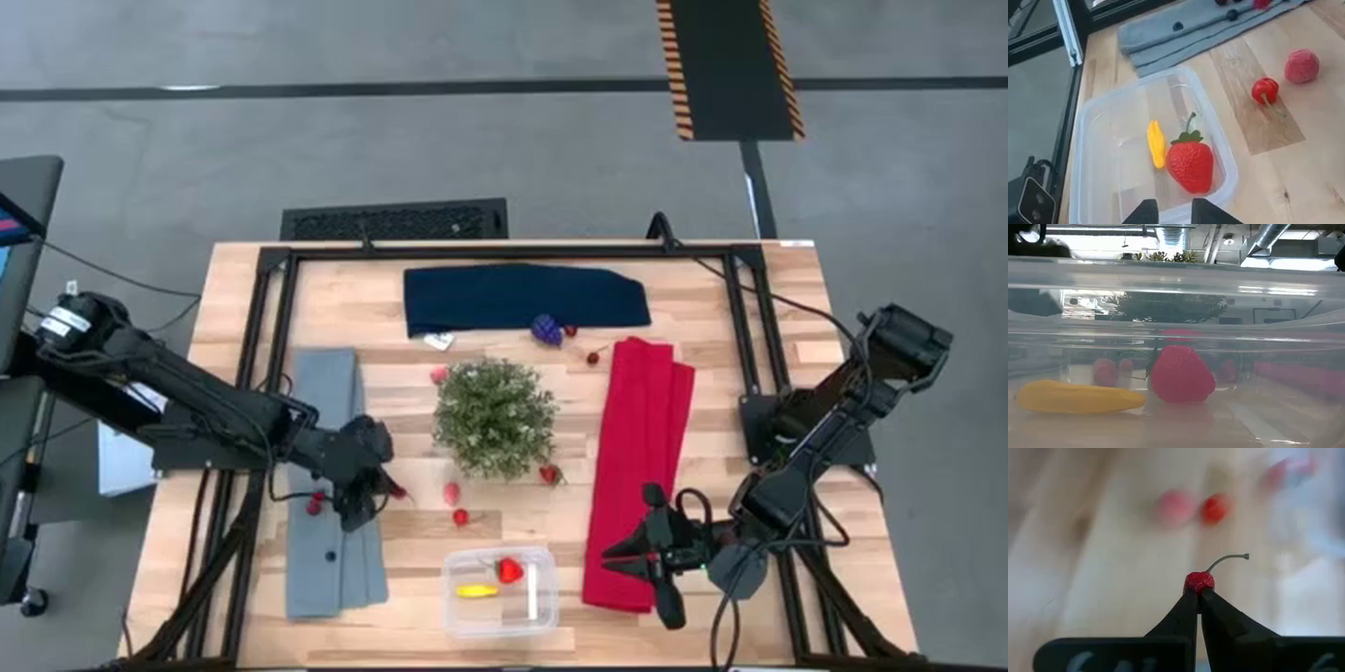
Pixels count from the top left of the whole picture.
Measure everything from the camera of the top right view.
* **width of the red berry at 1264,90 in scene (mm):** 27
